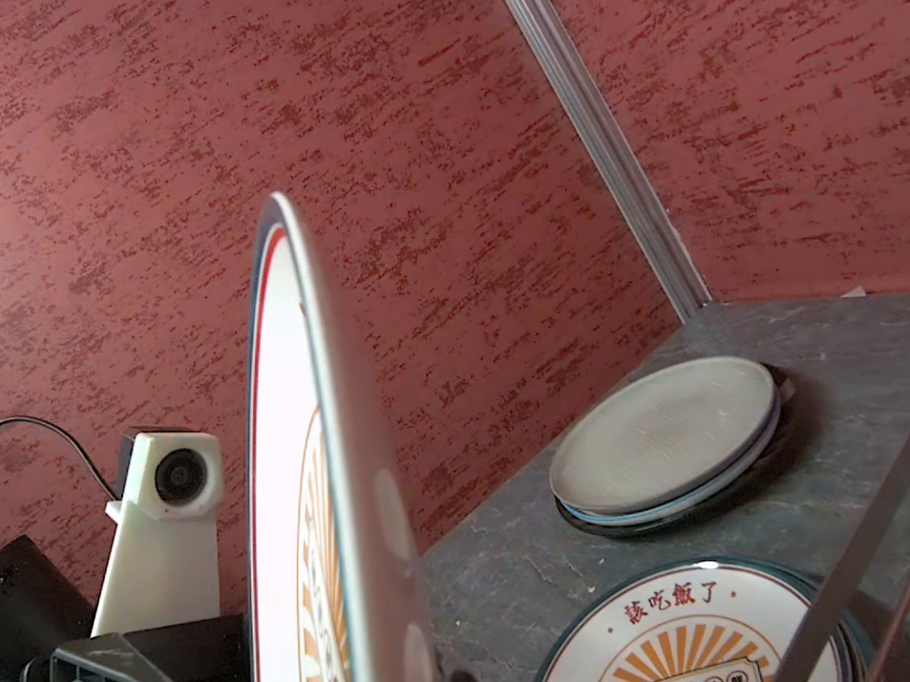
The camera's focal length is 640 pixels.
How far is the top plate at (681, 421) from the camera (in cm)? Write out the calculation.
Real span ≈ 20.4 cm
Edge pixels: (556, 494), (770, 375)
Span in pixels = √((770 − 556)² + (494 − 375)²) = 245 px
Distance = focal length × real span / span in pixels = 640 × 20.4 / 245 = 53.3 cm
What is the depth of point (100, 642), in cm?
22.5
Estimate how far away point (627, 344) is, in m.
0.88
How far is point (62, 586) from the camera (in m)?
0.31
